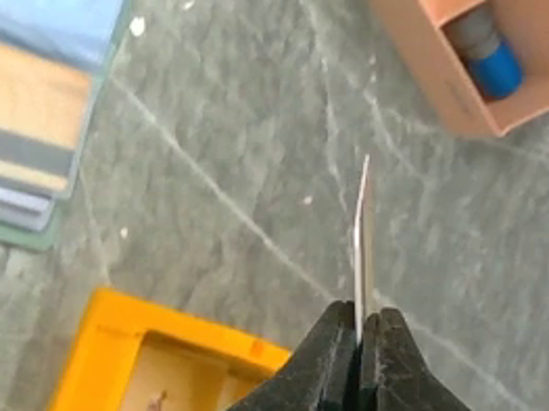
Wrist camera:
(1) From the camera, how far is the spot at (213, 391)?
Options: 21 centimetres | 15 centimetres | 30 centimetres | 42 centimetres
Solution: 42 centimetres
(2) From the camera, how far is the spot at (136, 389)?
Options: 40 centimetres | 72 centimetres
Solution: 40 centimetres
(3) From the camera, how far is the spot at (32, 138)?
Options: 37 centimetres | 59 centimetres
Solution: 37 centimetres
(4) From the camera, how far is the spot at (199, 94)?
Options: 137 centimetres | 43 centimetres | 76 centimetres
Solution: 43 centimetres
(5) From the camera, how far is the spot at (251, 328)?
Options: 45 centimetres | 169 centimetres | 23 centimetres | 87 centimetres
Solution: 45 centimetres
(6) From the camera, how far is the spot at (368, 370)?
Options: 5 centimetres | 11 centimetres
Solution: 11 centimetres
